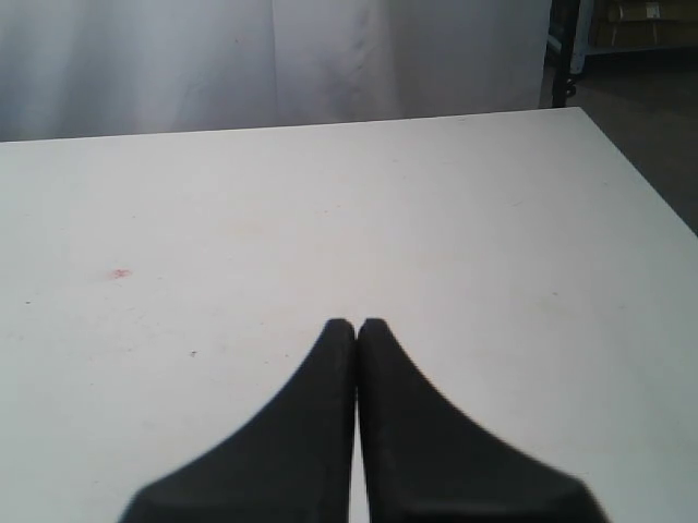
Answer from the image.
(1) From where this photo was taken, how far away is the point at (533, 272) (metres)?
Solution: 0.420
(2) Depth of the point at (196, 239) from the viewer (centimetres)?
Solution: 48.7
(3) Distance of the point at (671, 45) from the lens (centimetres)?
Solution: 266.6
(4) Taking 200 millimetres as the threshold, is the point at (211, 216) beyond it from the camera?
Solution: Yes.
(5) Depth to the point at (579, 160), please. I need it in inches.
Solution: 22.2
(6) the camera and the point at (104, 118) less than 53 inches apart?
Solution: Yes.
